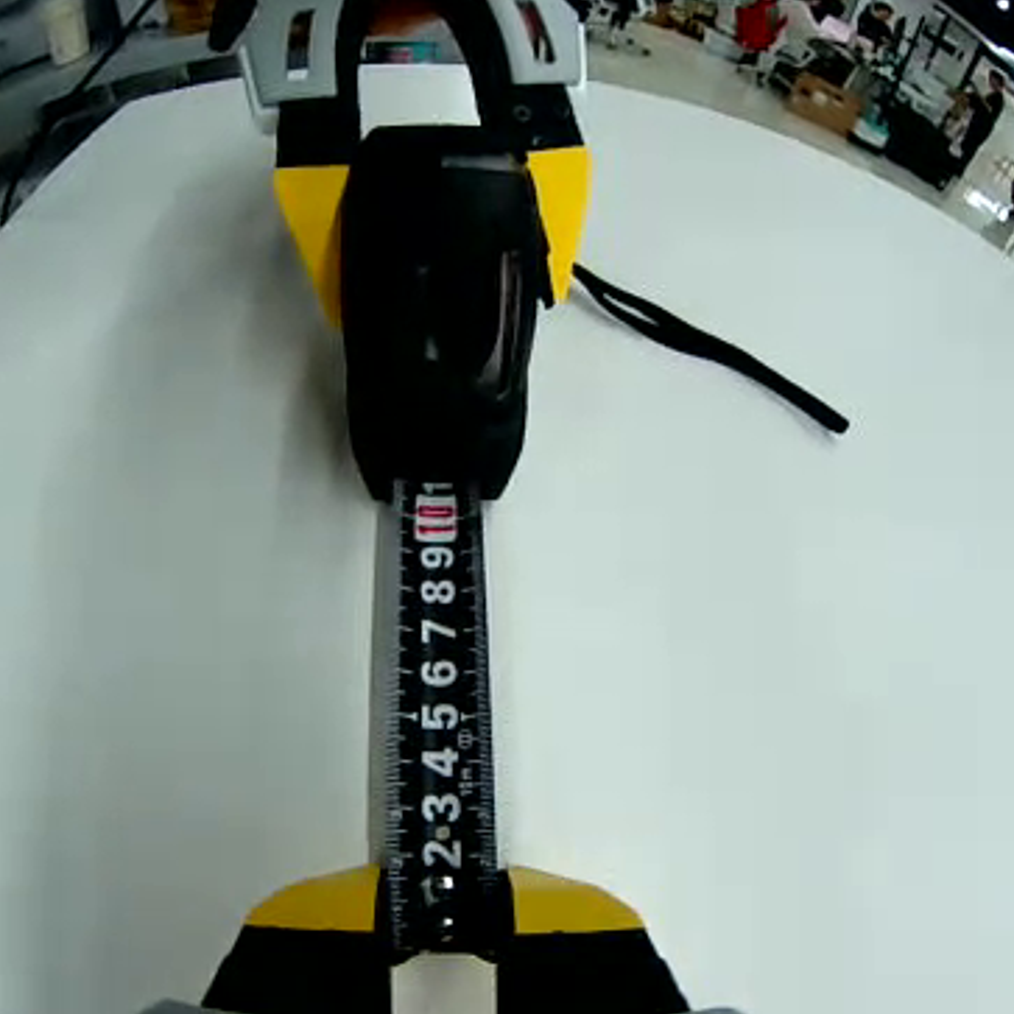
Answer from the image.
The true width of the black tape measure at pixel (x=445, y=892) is 2.2 centimeters.
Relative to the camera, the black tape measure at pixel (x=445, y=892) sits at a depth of 11.0 centimeters.
